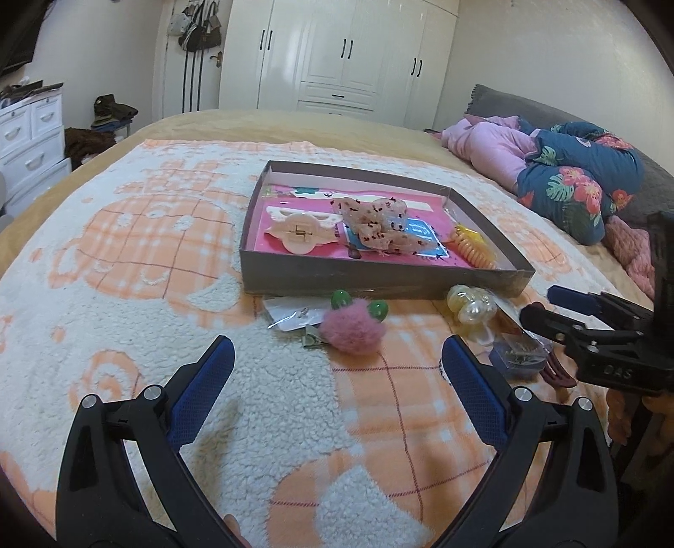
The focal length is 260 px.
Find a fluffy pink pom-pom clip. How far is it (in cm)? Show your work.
Pixel: (354, 328)
Opposite edges: (324, 316), (385, 332)
Apparent size = √((385 − 324)² + (332 − 316)²) = 63 px
Physical size ≈ 3.8 cm
Depth = focal length × physical size / apparent size = 260 × 3.8 / 63 = 15.7 cm
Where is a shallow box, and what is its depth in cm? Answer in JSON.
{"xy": [270, 271], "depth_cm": 17.7}
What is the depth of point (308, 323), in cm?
16.8
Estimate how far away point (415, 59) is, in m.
2.02
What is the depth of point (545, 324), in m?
0.13
